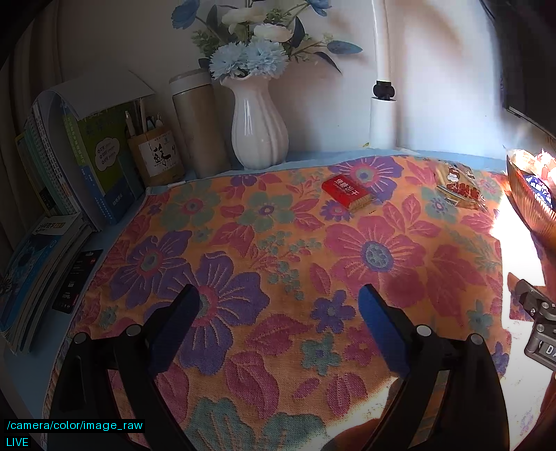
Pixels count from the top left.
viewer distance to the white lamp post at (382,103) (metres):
0.266
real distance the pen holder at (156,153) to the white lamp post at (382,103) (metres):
0.400
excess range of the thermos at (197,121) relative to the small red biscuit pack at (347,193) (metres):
0.050
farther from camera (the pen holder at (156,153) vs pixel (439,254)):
pen holder at (156,153)
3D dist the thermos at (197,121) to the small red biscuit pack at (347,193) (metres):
0.249
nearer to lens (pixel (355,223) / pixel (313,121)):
pixel (355,223)
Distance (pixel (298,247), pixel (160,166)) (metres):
0.316
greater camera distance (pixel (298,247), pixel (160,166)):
pixel (160,166)
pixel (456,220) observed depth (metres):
0.194
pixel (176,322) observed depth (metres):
0.081
